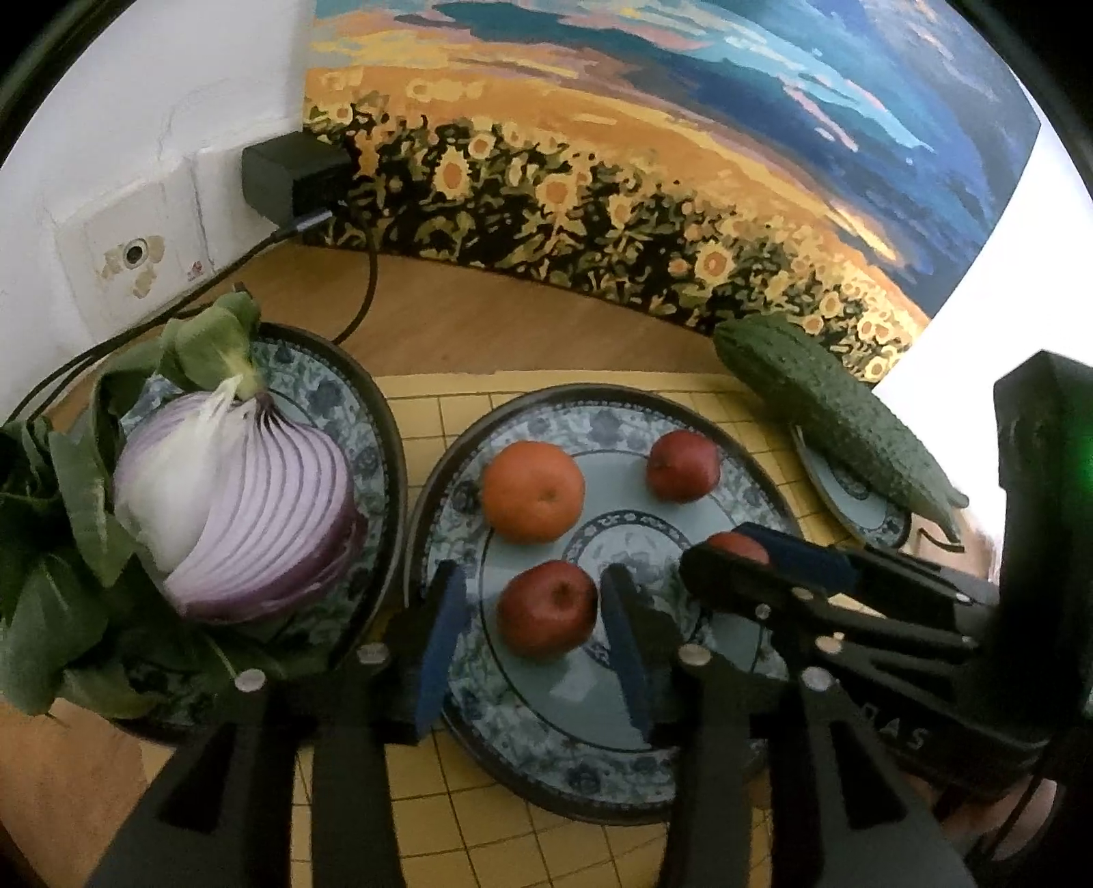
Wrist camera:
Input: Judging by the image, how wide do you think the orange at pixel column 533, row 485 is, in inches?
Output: Close to 1.3 inches.
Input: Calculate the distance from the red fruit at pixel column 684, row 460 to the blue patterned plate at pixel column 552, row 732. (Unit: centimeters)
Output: 11.2 centimeters or so.
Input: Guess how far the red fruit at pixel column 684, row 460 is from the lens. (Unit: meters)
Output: Maybe 0.157 meters.
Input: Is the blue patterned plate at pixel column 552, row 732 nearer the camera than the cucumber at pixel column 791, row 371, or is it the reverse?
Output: the blue patterned plate
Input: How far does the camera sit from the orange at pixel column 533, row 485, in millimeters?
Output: Maybe 130 millimeters.
